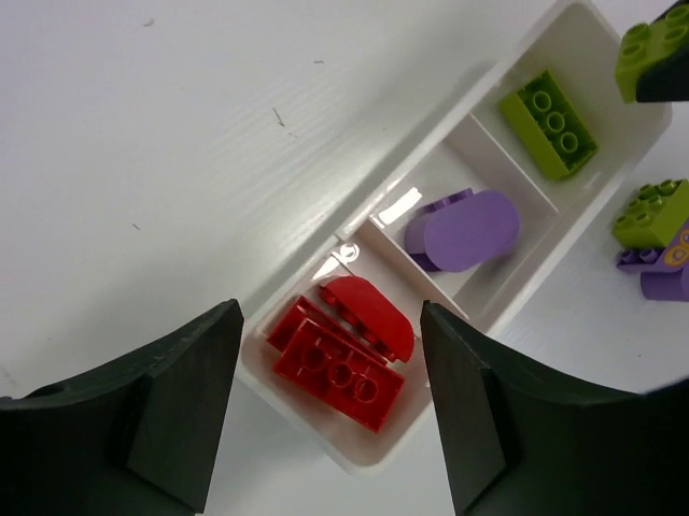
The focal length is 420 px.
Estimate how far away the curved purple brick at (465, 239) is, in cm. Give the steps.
Actual span ≈ 3.8 cm
Endpoints: (450, 204), (476, 264)
Span in the image = √((476 - 450)² + (264 - 204)²) = 65 px
Depth = focal length × actual span / span in the image = 420 × 3.8 / 65 = 24.6 cm
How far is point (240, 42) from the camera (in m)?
0.255
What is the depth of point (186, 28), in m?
0.248
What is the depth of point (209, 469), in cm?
11.7
